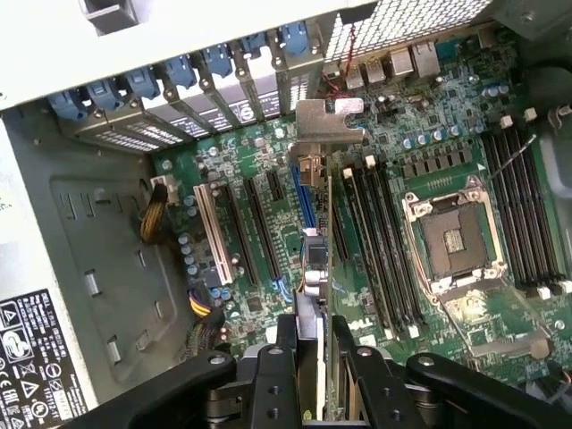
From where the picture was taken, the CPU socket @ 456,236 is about three hundred two millimetres away.
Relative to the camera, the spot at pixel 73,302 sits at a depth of one hundred sixty-eight millimetres.
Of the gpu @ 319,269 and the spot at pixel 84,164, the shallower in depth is the gpu @ 319,269.
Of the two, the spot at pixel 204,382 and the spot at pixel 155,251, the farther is the spot at pixel 155,251.
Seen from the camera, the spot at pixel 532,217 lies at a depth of two hundred ninety-nine millimetres.
